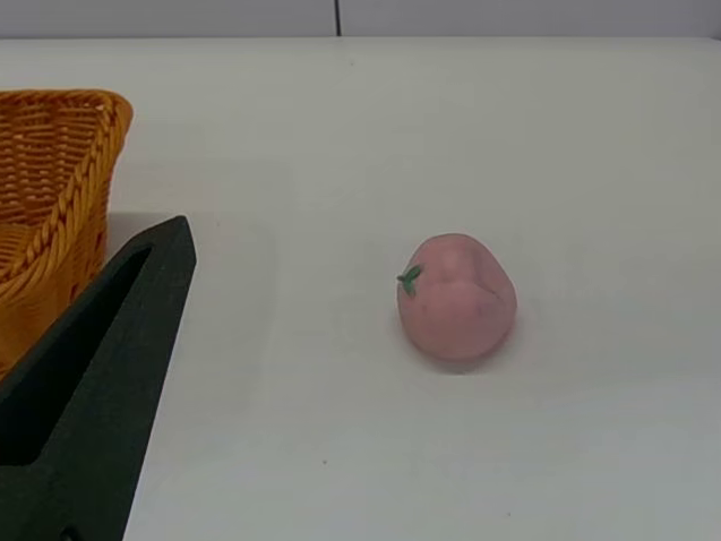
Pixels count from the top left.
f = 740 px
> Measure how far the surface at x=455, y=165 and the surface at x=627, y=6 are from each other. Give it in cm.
33.8cm
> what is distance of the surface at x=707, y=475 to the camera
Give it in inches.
16.1in
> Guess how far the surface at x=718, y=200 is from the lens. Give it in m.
0.602m
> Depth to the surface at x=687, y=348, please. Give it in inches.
18.9in
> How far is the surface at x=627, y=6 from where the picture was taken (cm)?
80.0cm
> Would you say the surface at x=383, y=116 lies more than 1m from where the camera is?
no
